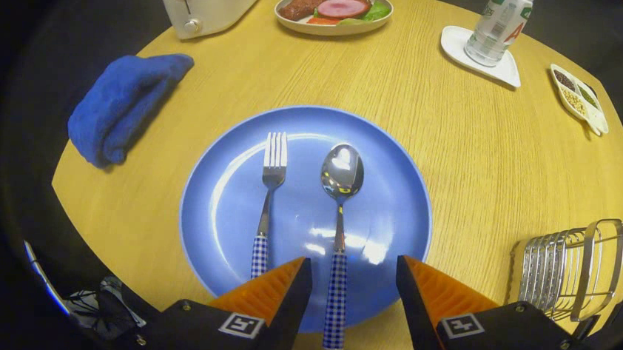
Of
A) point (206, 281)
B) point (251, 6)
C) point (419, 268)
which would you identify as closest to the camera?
point (419, 268)

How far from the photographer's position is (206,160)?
19.8 cm

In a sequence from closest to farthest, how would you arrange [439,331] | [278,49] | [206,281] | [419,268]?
1. [439,331]
2. [419,268]
3. [206,281]
4. [278,49]

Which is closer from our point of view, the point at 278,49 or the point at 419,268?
the point at 419,268

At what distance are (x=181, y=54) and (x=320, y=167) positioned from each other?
0.305 m

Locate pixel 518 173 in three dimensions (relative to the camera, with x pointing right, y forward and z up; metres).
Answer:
(0.224, 0.195, 0.000)

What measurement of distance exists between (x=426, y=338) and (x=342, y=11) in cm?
44.1

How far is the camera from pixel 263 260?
0.165 meters

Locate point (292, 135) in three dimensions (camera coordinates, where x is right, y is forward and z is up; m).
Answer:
(-0.018, 0.224, 0.042)

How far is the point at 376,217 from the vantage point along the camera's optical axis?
189 mm

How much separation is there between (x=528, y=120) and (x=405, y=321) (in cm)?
32.1

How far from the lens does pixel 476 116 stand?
23.2cm

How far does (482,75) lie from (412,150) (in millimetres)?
211

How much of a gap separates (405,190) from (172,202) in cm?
22.4

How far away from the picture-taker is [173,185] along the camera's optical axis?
0.226 m

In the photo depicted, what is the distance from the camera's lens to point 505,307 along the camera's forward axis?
0.057 m

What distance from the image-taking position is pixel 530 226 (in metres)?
0.170

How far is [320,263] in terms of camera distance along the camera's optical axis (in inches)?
7.03

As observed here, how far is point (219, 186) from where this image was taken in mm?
206

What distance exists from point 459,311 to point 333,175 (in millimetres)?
154

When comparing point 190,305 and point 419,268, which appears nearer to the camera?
point 190,305

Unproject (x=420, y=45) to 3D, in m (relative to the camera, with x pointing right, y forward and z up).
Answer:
(0.159, 0.297, 0.232)

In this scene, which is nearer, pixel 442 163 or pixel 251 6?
pixel 442 163
